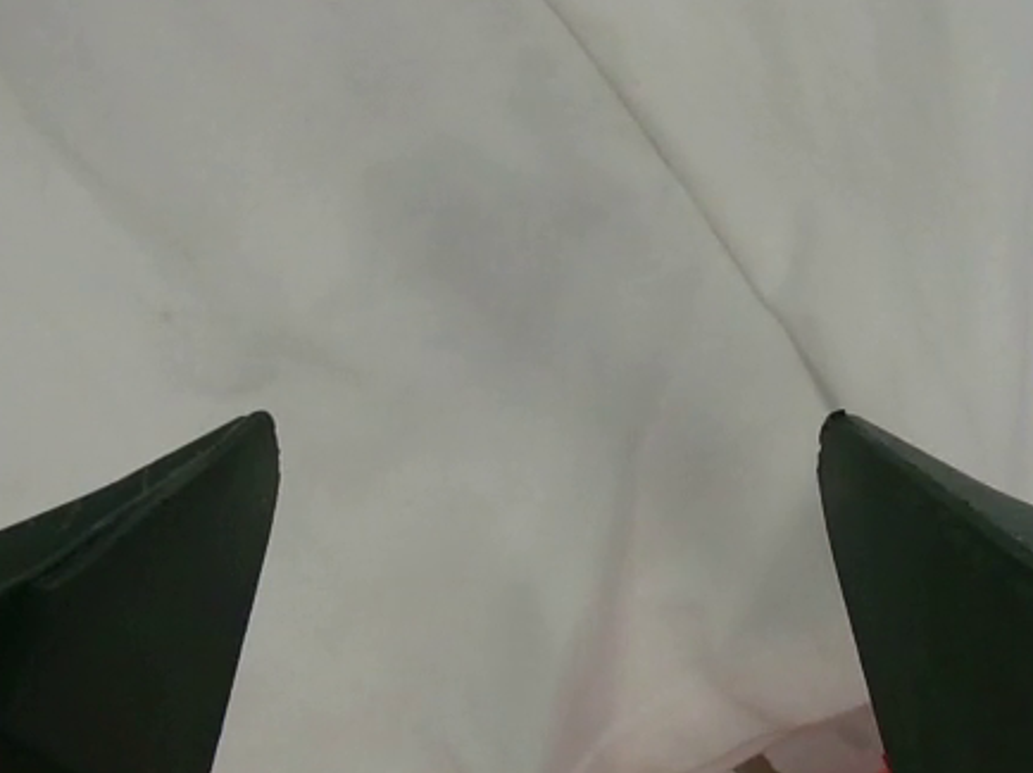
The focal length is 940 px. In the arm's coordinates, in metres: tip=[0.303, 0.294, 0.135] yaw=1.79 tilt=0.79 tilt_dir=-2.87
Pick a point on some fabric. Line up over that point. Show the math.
Fabric: at (553, 120)
Where the gripper would land: (573, 349)
Offset right in the picture ≈ -0.006 m
Offset up in the picture ≈ 0.065 m
Picture right, in the arm's axes = (cos(yaw), sin(yaw)) = (cos(1.79), sin(1.79)) = (-0.217, 0.976)
Picture up, in the arm's axes = (-sin(yaw), cos(yaw)) = (-0.976, -0.217)
Move = offset right · picture right + offset up · picture up = -0.006 · (-0.217, 0.976) + 0.065 · (-0.976, -0.217) = (-0.062, -0.020) m
New position = tip + move = (0.303, 0.294) + (-0.062, -0.020) = (0.241, 0.274) m
Length of the move = √((-0.062)² + (-0.020)²) = 0.065 m
Already lined up (within 0.02 m)? 0.065 ≥ 0.02, so no
